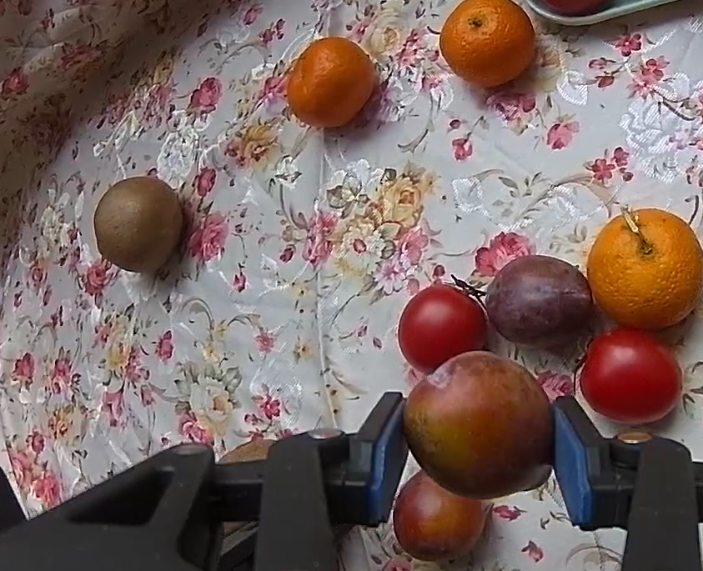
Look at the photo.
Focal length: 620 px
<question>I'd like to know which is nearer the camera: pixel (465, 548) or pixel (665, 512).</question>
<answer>Pixel (665, 512).</answer>
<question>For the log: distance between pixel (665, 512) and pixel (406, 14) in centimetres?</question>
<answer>roughly 27.3 cm</answer>
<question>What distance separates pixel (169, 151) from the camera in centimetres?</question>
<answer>Looks like 36.3 cm.</answer>
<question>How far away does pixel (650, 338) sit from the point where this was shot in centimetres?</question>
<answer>The camera is 19.4 cm from pixel (650, 338).</answer>
